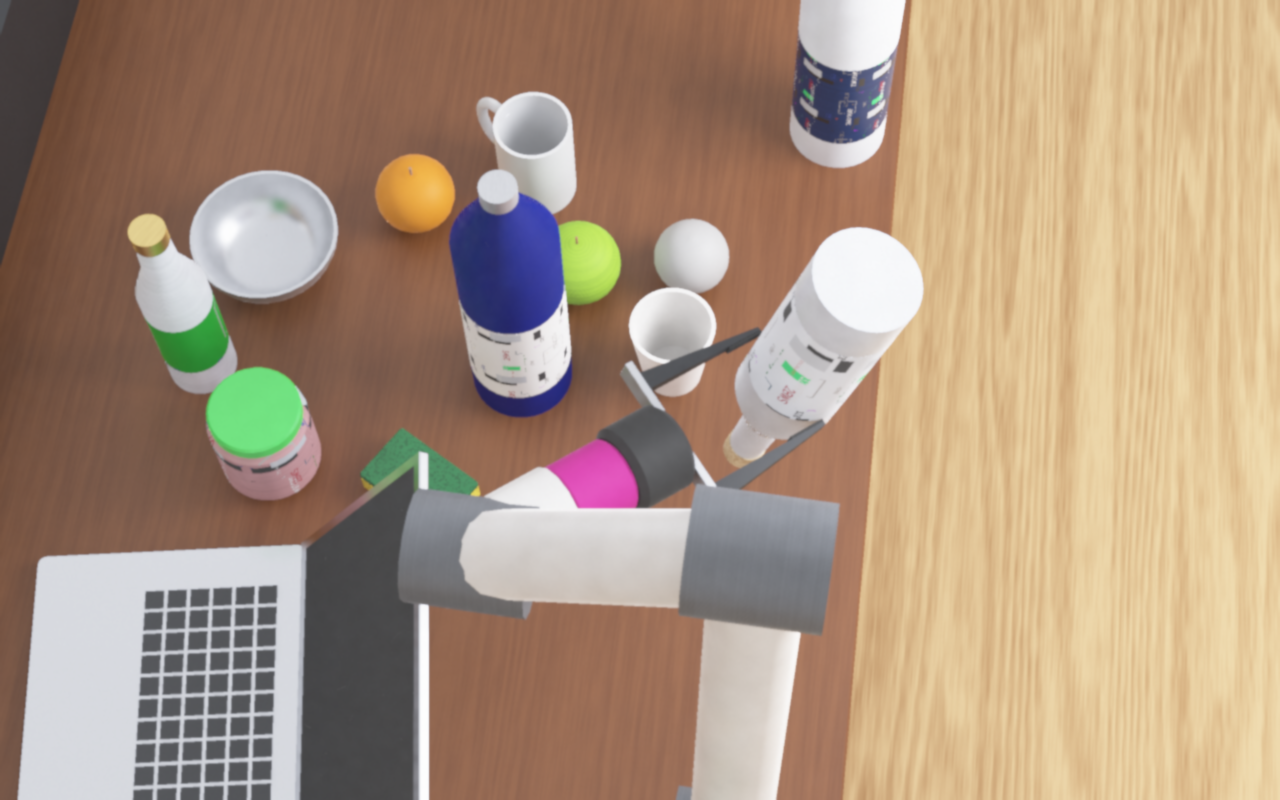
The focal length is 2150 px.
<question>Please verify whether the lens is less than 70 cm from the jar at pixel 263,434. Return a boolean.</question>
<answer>false</answer>
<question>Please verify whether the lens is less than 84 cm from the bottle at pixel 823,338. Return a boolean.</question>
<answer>false</answer>
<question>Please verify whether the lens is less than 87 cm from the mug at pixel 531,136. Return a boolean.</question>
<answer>false</answer>
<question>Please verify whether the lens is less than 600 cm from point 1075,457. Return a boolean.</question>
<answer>true</answer>
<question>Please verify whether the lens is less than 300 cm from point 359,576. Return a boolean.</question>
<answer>true</answer>
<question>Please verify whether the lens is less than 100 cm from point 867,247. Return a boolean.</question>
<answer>false</answer>
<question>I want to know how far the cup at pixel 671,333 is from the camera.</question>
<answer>190 cm</answer>
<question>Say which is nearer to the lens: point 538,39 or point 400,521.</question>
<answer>point 400,521</answer>
